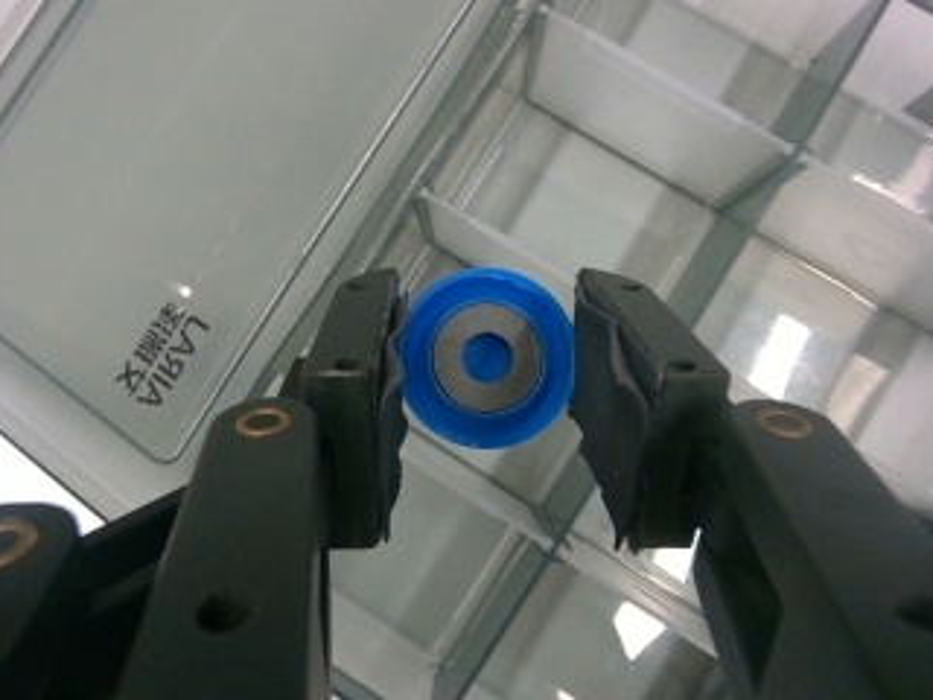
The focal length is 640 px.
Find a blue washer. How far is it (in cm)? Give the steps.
Location: (482, 284)
Edge pixels: (486, 269), (486, 447)
Size in pixels = 447 - 269 = 178 px
Actual size ~ 2.7 cm
Distance = focal length * actual size / size in pixels = 640 * 2.7 / 178 = 9.7 cm
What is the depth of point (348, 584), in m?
0.17
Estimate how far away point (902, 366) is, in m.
0.17
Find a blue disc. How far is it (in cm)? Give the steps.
Location: (485, 351)
Edge pixels: (486, 269), (486, 447)
Size in pixels = 447 - 269 = 178 px
Actual size ~ 2.7 cm
Distance = focal length * actual size / size in pixels = 640 * 2.7 / 178 = 9.7 cm
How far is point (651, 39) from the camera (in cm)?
17.9
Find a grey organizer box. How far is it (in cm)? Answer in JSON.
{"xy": [155, 164], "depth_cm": 18.1}
